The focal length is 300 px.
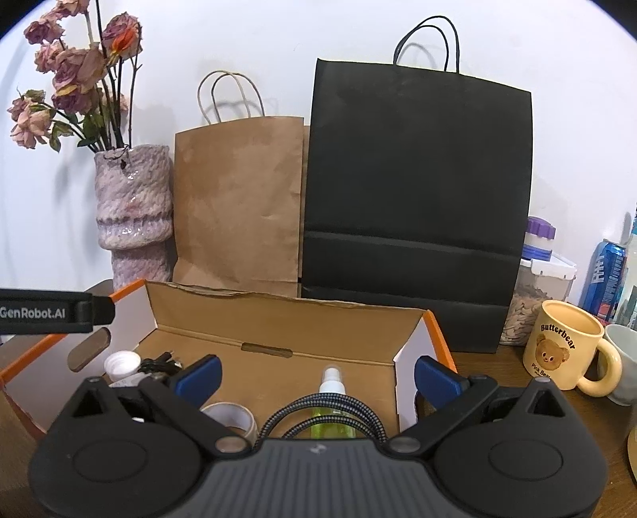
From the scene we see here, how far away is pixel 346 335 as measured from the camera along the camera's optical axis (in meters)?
0.30

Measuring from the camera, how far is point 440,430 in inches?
2.38

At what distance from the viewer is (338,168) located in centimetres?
29.1

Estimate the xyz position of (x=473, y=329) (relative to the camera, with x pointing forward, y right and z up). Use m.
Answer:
(0.321, 0.184, -0.051)

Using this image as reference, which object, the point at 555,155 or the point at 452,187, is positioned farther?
the point at 555,155

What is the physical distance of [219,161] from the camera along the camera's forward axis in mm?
357

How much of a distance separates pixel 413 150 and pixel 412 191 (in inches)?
1.74

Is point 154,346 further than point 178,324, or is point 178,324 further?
point 178,324

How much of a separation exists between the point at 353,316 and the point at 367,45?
377 millimetres

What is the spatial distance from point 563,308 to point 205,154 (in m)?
0.53

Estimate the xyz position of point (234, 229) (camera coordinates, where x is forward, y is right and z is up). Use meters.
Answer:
(0.370, -0.112, 0.076)

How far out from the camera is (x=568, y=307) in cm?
28.5

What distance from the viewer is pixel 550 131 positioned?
12.15 inches

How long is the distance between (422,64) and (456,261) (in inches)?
11.41

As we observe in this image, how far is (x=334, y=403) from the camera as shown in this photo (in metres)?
0.19

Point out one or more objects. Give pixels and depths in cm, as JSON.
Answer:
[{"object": "tape roll", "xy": [233, 416], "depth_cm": 20.1}, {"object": "orange-edged open cardboard box", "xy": [279, 319], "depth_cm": 30.6}, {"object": "green spray bottle", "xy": [333, 432], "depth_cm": 18.6}]

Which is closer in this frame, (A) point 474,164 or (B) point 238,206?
(A) point 474,164

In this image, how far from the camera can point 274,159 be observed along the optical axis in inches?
13.55
